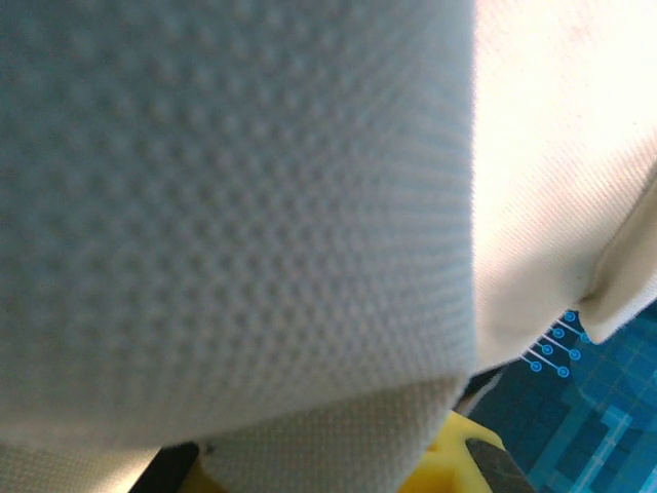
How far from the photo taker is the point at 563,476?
0.65 m

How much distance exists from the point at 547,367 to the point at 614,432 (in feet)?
0.43

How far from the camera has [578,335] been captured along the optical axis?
0.71 meters

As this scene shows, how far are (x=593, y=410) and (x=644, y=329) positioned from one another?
0.16 metres

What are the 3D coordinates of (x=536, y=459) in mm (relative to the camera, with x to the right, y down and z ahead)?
(352, 362, 669)

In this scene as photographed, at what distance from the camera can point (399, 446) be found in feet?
0.18

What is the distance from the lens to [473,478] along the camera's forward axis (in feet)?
0.18

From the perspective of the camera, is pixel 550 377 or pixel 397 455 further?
pixel 550 377

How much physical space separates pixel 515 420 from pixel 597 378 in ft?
0.51

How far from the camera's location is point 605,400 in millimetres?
662

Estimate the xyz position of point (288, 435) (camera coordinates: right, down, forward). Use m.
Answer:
(-0.005, 0.026, 0.055)

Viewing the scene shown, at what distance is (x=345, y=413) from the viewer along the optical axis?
2.22 inches

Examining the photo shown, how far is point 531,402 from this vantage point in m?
0.70

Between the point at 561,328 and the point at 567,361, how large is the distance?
0.190 ft

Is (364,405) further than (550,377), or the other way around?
(550,377)

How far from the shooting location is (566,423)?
26.42 inches
